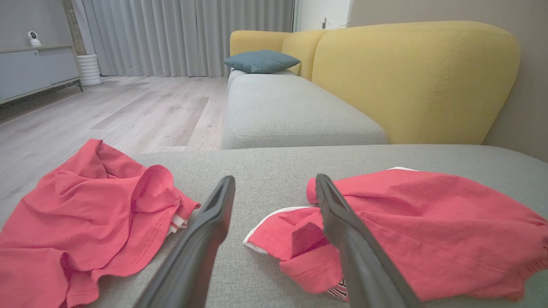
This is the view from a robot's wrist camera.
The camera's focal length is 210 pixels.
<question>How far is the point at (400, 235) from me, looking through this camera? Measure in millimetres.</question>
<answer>210 mm</answer>
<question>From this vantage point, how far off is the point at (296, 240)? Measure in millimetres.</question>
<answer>177 mm</answer>
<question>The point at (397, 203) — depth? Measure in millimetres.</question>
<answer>247 mm</answer>
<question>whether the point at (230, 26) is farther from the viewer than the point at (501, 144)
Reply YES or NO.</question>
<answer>YES</answer>
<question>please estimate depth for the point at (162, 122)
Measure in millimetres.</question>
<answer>1577 mm</answer>
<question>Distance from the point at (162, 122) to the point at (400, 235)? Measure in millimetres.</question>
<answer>1727 mm</answer>
